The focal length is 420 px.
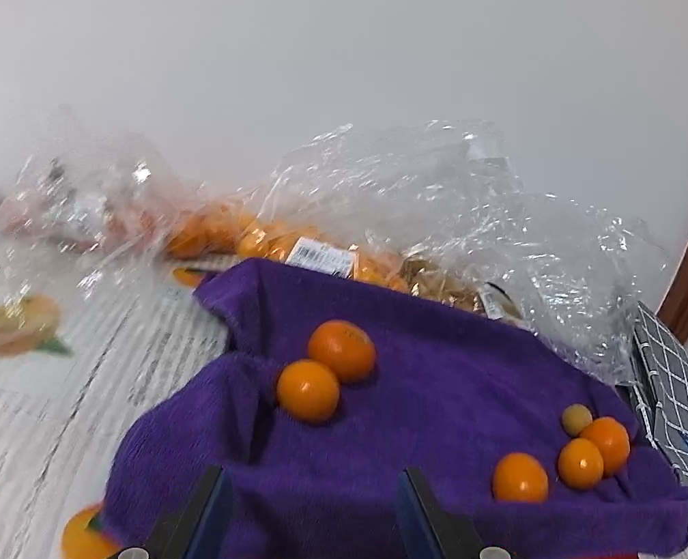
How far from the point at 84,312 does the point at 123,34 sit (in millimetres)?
342

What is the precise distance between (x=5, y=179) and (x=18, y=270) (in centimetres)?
31.8

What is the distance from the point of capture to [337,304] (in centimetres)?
32.3

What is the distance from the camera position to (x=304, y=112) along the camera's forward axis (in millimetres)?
445

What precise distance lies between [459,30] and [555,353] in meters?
0.377

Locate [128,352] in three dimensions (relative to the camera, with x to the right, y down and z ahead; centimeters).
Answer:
(-12.8, 3.9, 22.4)

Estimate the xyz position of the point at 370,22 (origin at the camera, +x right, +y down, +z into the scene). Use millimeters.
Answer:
(34, -297, 414)

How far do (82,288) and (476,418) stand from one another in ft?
0.941

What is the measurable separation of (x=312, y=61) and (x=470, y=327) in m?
0.326

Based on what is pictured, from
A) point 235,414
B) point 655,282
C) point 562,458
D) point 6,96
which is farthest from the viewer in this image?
point 655,282

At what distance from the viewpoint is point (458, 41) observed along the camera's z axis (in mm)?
432

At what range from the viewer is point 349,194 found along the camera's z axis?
426mm

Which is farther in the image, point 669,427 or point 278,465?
point 669,427

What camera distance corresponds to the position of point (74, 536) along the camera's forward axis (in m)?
0.111

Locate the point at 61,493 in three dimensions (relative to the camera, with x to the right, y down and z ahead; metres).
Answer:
(-0.116, 0.081, 0.126)

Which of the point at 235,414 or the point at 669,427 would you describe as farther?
the point at 669,427

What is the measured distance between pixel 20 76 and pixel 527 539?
64.7cm

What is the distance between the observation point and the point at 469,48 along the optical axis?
0.436 m

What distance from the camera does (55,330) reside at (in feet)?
0.718

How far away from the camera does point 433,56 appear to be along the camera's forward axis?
43.8cm

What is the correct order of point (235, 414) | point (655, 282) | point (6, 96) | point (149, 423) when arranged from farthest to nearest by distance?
point (655, 282) → point (6, 96) → point (235, 414) → point (149, 423)

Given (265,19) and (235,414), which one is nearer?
(235,414)

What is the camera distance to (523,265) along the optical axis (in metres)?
0.411
